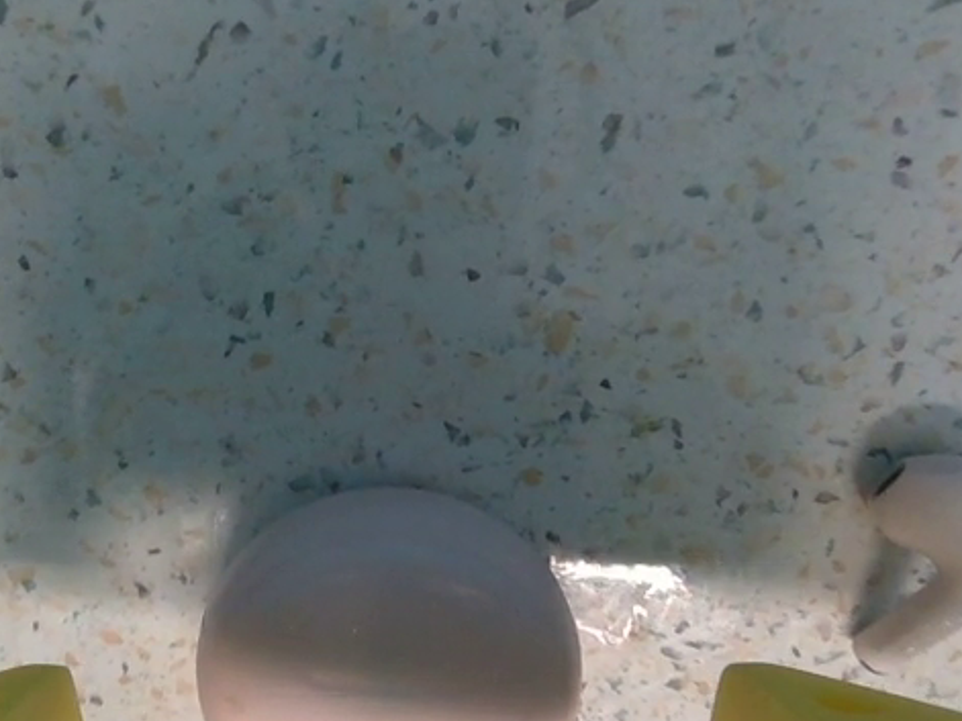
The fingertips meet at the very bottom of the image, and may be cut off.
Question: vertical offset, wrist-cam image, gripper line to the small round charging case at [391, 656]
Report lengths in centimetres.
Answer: Up: 0.4 centimeters

